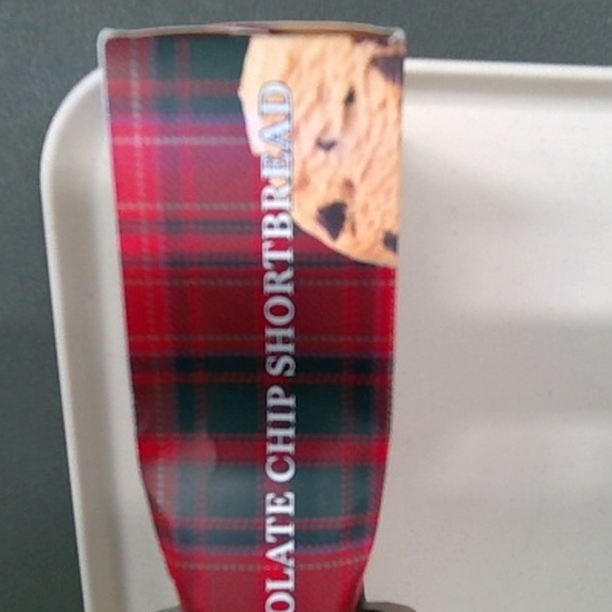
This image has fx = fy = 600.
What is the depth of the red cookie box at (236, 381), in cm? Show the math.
Physical size ≈ 4.1 cm
Opposite edges: (131, 381), (392, 381)
Apparent size = 392 - 131 = 261 px
Distance = focal length · physical size / apparent size = 600 · 4.1 / 261 = 9.4 cm
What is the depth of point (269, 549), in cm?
9.7
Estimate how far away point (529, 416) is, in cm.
18.9
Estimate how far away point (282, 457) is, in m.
0.10
